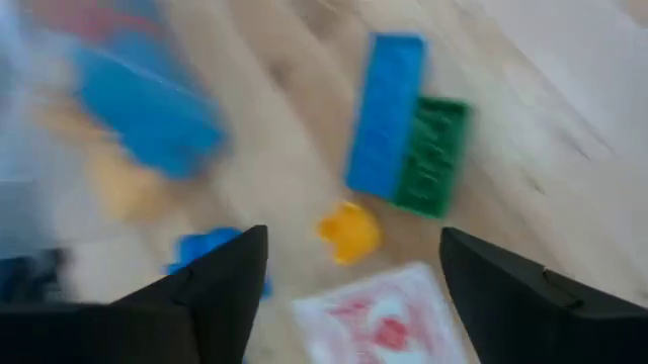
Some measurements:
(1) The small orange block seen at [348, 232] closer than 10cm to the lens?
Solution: nope
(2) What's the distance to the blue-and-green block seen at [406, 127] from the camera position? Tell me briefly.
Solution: Roughly 19.3cm.
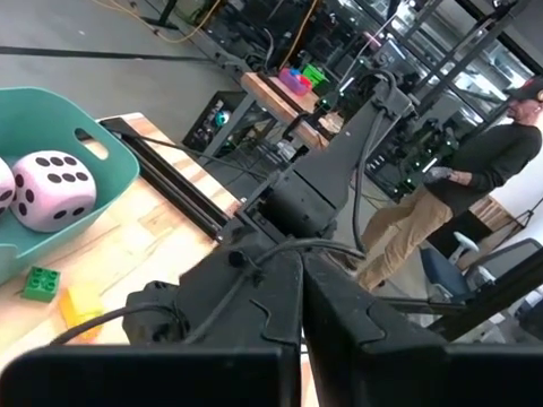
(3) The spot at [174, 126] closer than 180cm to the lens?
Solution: nope
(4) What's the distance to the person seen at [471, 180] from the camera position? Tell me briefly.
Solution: Roughly 210.6cm.
